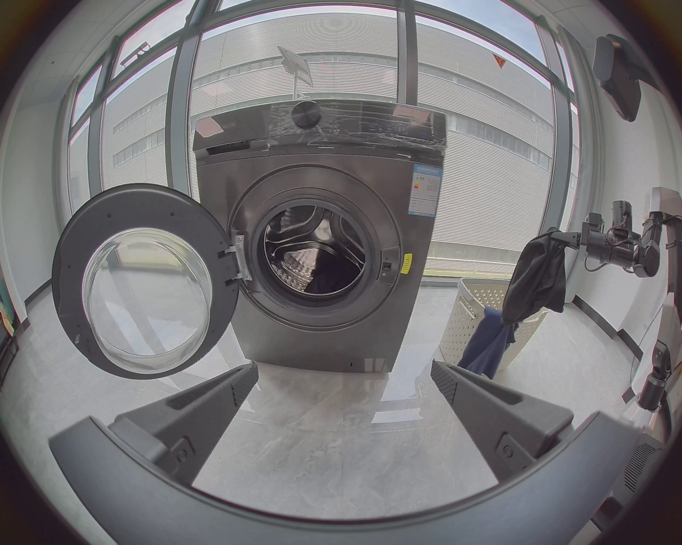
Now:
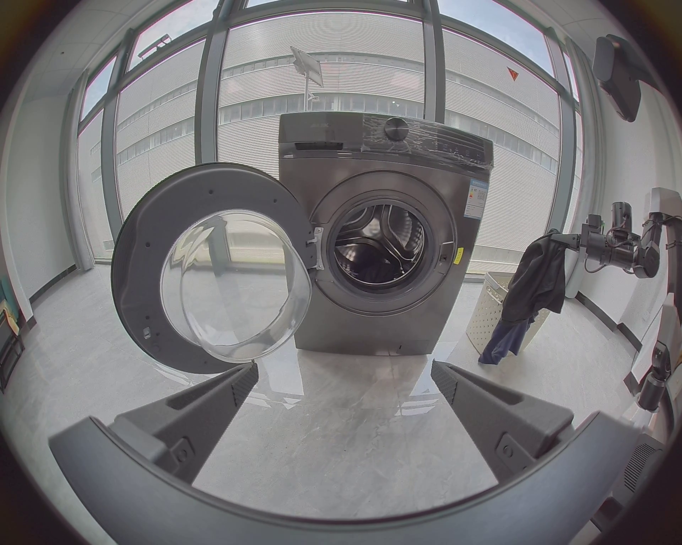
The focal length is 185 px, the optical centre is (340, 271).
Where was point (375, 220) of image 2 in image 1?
[325, 222]
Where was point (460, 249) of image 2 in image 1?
[408, 256]
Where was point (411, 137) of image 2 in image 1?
[326, 121]
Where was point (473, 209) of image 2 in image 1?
[421, 204]
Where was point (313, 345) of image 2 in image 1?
[260, 357]
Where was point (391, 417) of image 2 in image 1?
[330, 441]
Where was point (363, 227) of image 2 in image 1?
[314, 231]
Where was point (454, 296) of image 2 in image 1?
[409, 309]
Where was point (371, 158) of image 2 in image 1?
[280, 153]
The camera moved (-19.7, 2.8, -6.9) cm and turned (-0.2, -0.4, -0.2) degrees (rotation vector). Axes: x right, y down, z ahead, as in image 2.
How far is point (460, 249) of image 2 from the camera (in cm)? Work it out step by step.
Match in image 1: (408, 256)
Lens distortion: too large to triangulate
Estimated depth ~ 49.8 cm
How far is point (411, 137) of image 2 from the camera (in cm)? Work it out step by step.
Match in image 1: (326, 121)
Lens distortion: too large to triangulate
Estimated depth ~ 37.0 cm
